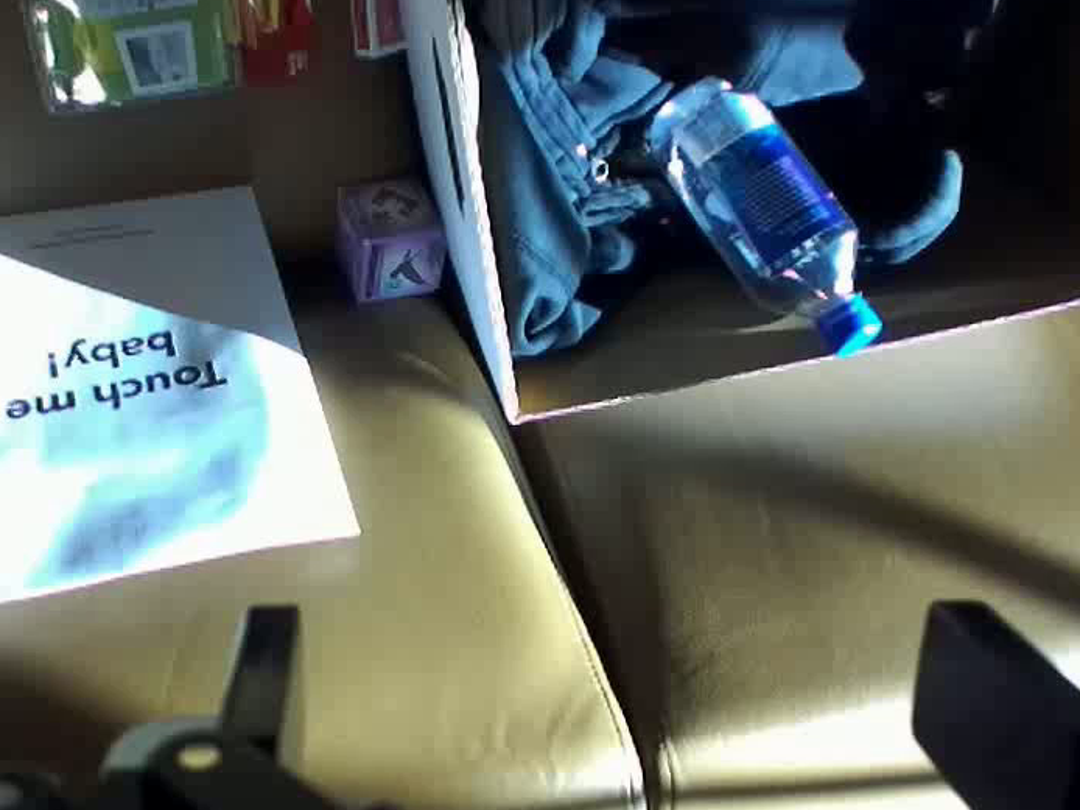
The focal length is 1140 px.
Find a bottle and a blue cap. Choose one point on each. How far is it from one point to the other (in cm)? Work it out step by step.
Bottle: at (766, 211), depth ≈ 64.7 cm
Blue cap: at (850, 323), depth ≈ 64.6 cm
Gap across the image ≈ 7.9 cm
Depth gap = 64.7 - 64.6 = 0.1 cm
Distance = sqrt(gap across the image^2 + depth gap^2) = sqrt(7.9^2 + 0.1^2) = 7.9 cm
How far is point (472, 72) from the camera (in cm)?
55.8
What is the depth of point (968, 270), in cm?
70.4
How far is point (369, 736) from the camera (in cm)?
59.3
